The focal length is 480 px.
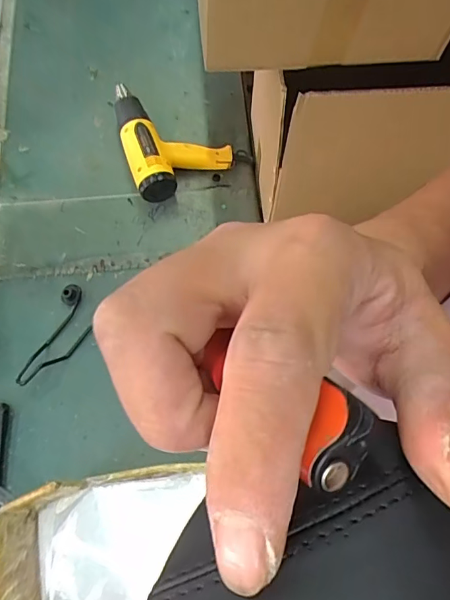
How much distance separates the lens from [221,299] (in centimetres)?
13.7

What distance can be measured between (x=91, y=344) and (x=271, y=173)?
1.368 feet

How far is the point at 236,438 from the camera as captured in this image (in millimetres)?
103

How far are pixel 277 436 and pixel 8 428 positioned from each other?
768mm

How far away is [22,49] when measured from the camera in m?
1.061

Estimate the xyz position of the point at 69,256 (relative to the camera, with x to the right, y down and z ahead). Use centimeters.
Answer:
(-29.4, -8.2, 89.5)

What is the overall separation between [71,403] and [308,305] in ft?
2.383

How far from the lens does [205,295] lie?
13.3 cm

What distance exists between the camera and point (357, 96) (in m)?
0.590

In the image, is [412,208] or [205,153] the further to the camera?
[205,153]

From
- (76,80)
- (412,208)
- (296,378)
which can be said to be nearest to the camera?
(296,378)

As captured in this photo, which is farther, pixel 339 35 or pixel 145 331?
pixel 339 35

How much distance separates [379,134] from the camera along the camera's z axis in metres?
0.657

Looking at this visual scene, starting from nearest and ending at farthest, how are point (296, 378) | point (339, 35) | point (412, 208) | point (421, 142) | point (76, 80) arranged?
point (296, 378) → point (412, 208) → point (421, 142) → point (339, 35) → point (76, 80)

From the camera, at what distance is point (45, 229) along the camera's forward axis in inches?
35.35

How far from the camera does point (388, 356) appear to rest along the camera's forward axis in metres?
0.149

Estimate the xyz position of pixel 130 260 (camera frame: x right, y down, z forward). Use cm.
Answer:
(-17.4, -7.2, 87.5)

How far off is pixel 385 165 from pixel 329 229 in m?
0.641

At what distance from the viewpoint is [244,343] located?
0.362 ft

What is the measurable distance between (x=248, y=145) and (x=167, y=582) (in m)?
0.939

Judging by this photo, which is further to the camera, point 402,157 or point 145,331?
point 402,157

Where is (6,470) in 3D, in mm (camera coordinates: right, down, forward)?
(-338, 263, 738)

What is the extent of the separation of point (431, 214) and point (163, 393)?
0.727 ft
